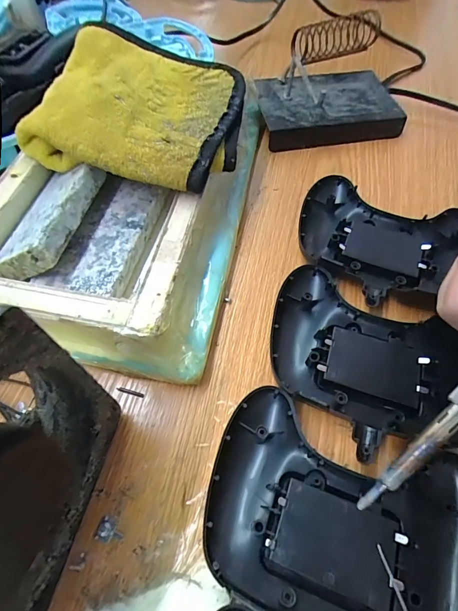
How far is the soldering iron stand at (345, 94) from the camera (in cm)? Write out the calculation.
Edges: (269, 148), (406, 115)
Physical size ≈ 13.4 cm
Size in pixels = sqrt((406 - 269)^2 + (148 - 115)^2) = 141 px
Focal length ≈ 350 px
Distance from the camera = focal length * physical size / size in pixels = 350 * 13.4 / 141 = 33.3 cm
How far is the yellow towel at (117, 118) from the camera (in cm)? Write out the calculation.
Edges: (20, 120), (237, 153)
Physical size ≈ 16.0 cm
Size in pixels = sqrt((237 - 20)^2 + (153 - 120)^2) = 219 px
Distance from the camera = focal length * physical size / size in pixels = 350 * 16.0 / 219 = 25.6 cm
